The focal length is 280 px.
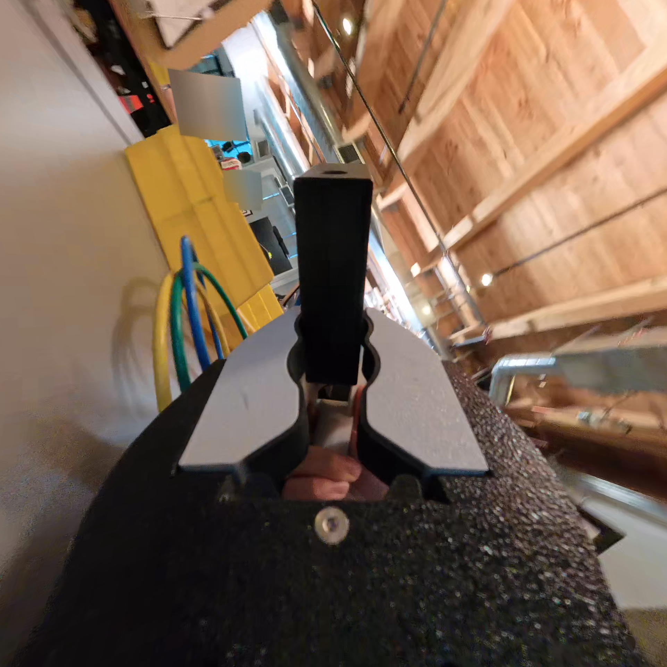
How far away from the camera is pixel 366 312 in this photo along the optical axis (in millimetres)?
119

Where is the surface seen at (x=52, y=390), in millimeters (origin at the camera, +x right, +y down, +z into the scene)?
(-101, 21, 101)

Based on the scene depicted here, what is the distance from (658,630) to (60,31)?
879mm

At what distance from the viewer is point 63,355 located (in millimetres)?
114

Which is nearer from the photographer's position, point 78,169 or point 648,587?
point 78,169

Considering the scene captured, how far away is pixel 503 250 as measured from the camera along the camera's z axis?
317.1cm

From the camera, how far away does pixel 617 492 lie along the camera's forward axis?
2517 mm

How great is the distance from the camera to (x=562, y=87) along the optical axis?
2093 millimetres

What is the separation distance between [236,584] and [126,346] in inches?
6.35

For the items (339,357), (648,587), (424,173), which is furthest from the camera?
(424,173)

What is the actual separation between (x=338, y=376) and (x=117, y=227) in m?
0.23

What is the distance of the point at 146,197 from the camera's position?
34.7 cm

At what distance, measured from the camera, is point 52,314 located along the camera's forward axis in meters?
0.12

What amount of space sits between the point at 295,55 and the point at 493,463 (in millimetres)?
5739

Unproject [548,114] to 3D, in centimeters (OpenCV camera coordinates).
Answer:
(172.5, -175.4, 224.6)

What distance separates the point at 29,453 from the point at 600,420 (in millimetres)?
2965

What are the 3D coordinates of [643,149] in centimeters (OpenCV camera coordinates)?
(205.7, -121.6, 185.4)

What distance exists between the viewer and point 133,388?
14.9 centimetres

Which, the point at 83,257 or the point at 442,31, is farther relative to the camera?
the point at 442,31

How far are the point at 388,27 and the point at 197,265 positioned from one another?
4.50 meters

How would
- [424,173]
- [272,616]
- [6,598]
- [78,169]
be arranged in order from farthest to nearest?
[424,173]
[78,169]
[6,598]
[272,616]

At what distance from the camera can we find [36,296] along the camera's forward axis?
11.4 centimetres

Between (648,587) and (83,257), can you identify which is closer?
(83,257)
